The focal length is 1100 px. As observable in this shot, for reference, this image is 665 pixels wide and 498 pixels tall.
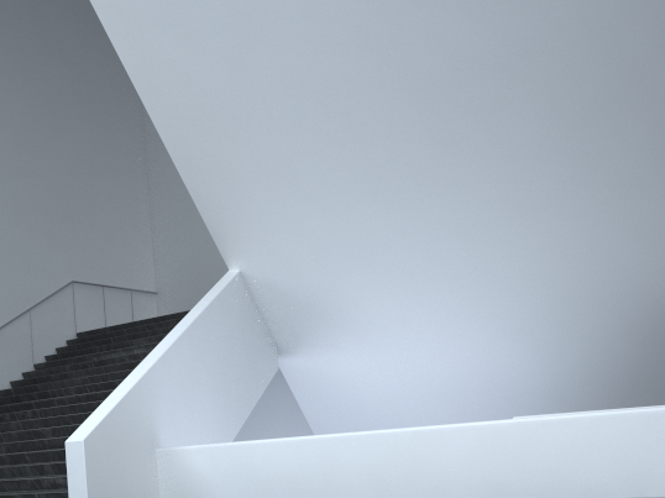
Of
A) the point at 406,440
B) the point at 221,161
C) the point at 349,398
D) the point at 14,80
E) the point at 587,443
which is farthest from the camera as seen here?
the point at 14,80

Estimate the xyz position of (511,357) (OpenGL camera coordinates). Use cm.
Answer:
(244, -150, -1520)

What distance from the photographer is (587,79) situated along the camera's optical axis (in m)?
10.7

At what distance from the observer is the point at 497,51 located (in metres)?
10.9

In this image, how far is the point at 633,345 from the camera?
1361 centimetres

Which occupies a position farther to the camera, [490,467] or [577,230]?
[577,230]

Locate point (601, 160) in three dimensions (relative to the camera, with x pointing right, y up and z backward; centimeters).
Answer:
(272, 90, -1141)

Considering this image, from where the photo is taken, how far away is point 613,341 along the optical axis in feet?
45.1

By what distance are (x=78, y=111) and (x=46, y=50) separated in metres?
1.53

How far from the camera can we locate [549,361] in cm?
1480

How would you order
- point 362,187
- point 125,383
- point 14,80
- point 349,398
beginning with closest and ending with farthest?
point 125,383
point 362,187
point 349,398
point 14,80

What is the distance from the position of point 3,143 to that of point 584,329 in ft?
41.3

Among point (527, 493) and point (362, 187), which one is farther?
point (362, 187)

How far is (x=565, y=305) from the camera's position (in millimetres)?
13658

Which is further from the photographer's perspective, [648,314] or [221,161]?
[221,161]

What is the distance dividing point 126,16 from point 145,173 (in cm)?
1308

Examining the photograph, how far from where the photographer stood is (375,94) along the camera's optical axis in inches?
484

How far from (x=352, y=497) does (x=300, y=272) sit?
5547mm

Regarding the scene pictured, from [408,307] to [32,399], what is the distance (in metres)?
7.37

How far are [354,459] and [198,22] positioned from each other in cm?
537

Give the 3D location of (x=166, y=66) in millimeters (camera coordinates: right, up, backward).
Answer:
(-2100, 2305, -13808)

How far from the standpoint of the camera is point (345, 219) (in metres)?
14.5

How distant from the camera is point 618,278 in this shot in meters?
12.8
